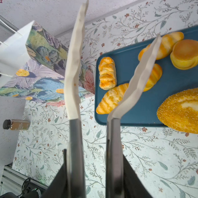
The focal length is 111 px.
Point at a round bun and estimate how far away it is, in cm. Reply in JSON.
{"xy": [187, 54], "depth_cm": 27.3}
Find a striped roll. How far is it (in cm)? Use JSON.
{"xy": [107, 73], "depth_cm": 39.0}
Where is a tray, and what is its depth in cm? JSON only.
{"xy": [179, 80], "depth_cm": 31.5}
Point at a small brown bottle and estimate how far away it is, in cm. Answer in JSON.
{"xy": [16, 124], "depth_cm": 54.1}
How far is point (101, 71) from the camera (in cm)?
39.7
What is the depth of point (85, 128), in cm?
43.3
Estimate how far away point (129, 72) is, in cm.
39.3
